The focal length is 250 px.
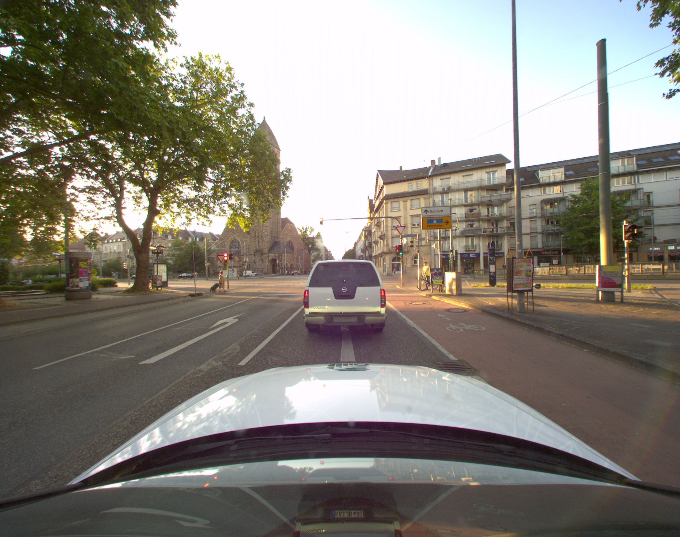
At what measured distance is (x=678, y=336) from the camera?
15.2 ft

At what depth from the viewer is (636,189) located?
38632 millimetres

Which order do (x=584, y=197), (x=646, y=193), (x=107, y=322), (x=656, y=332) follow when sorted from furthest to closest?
(x=646, y=193) → (x=584, y=197) → (x=107, y=322) → (x=656, y=332)

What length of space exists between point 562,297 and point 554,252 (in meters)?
43.7

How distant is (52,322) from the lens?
917cm

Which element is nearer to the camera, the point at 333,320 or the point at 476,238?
the point at 333,320

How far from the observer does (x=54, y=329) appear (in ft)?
26.1

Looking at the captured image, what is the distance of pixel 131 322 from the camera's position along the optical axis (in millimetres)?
8537

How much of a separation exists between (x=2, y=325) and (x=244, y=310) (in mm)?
7988

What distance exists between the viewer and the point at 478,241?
45.3 meters

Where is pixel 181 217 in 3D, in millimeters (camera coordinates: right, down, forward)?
(-15565, -4702, 24326)

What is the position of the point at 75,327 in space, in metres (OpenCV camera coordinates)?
(-8.71, 1.93, 8.24)

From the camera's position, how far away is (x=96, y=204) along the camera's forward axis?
22.1 meters

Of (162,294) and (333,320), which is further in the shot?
(162,294)

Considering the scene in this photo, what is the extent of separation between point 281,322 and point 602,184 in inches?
463

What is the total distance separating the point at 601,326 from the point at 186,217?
29382 mm

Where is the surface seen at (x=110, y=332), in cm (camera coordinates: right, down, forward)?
(-643, 178, 697)

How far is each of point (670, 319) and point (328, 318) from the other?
8.21 metres

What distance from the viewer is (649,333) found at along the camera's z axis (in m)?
4.85

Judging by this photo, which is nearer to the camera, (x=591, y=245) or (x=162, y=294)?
(x=162, y=294)

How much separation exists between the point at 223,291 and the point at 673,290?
2733 cm

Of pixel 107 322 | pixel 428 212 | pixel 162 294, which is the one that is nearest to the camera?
pixel 107 322

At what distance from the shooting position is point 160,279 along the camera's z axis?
21.9 meters
